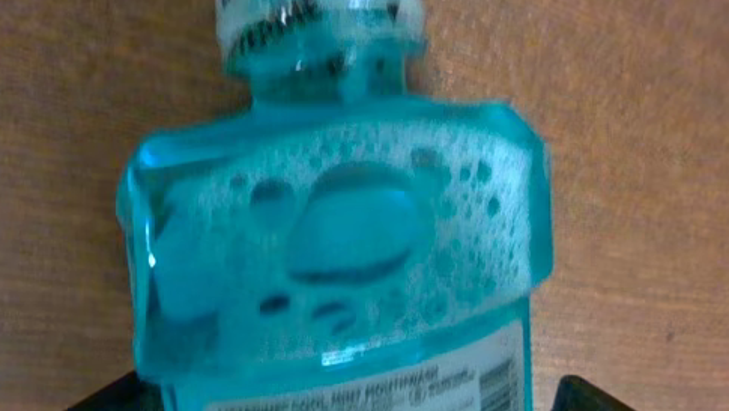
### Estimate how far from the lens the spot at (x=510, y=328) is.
It's roughly 8.0 cm from the lens.

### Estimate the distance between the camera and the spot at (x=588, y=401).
Somewhere near 8.1 cm.

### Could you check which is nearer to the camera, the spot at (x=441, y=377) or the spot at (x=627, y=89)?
I'd say the spot at (x=441, y=377).

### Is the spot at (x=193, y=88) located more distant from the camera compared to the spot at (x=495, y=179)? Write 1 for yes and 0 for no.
1

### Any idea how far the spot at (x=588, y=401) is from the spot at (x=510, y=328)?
My estimate is 1.9 cm.

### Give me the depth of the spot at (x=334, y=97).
Roughly 6.9 cm.

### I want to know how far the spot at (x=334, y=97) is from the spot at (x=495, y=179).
2.6 cm or so.

